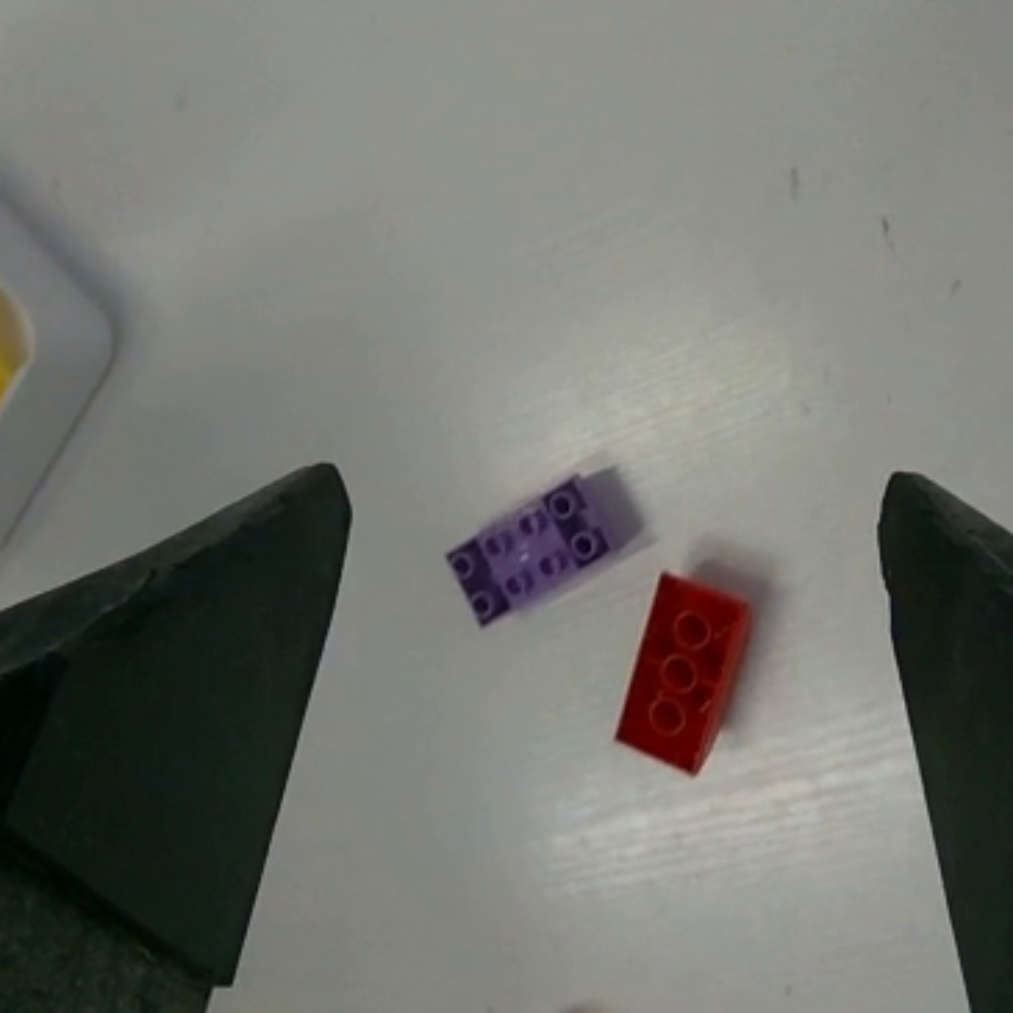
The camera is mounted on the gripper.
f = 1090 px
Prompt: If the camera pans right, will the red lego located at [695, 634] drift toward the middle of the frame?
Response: yes

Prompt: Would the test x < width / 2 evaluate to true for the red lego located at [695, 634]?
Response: no

